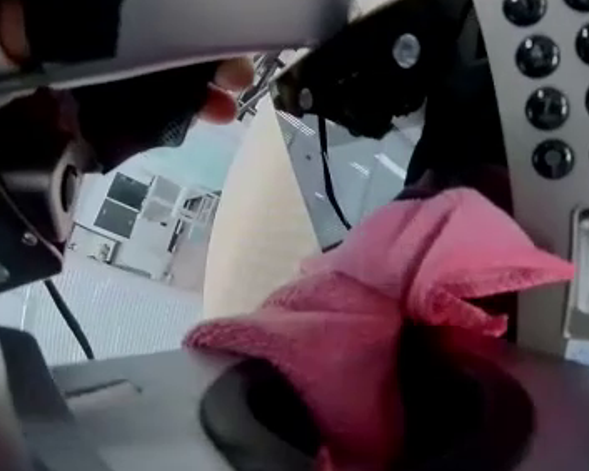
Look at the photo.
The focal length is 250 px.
- Depth to pixel <227, 217>, please. (in metres) Number only.
= 0.494
- Depth to pixel <194, 157>, please. (in metres) Number only.
= 2.218
- Depth to pixel <229, 30>, please. (in metres) Number only.
= 0.049
